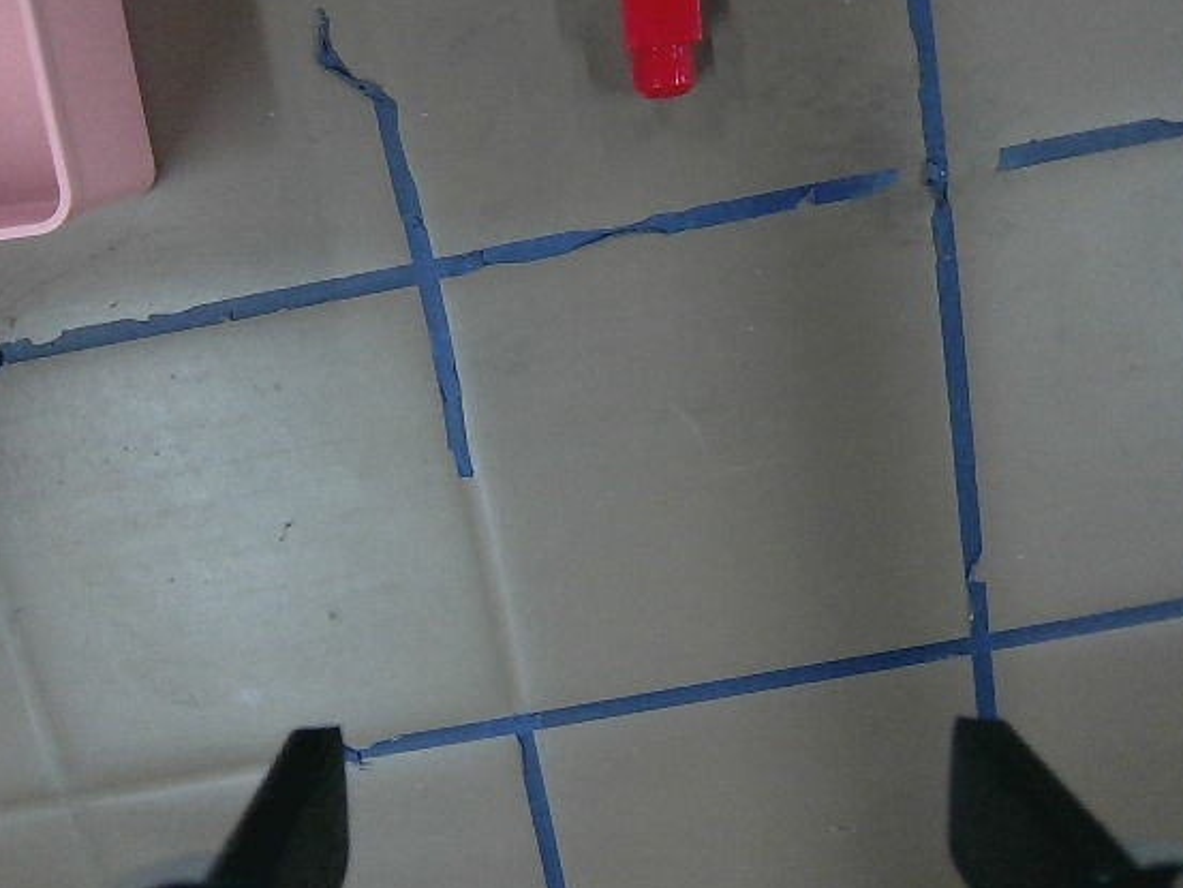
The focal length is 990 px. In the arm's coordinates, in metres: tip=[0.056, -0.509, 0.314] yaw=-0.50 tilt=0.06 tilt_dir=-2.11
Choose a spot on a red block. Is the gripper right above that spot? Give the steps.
Red block: at (662, 11)
Going straight down, the gripper lands at: (596, 391)
Offset right in the picture ≈ 0.029 m
Offset up in the picture ≈ 0.164 m
Picture right, in the arm's axes = (cos(yaw), sin(yaw)) = (cos(-0.50), sin(-0.50)) = (0.878, -0.479)
Picture up, in the arm's axes = (-sin(yaw), cos(yaw)) = (0.479, 0.878)
Move = offset right × picture right + offset up × picture up = 0.029 × (0.878, -0.479) + 0.164 × (0.479, 0.878) = (0.104, 0.130) m
New position = tip + move = (0.056, -0.509) + (0.104, 0.130) = (0.160, -0.379) m
Length of the move = √(0.104² + 0.130²) = 0.166 m
Lined up (within 0.02 m)? 0.166 ≥ 0.02, so no
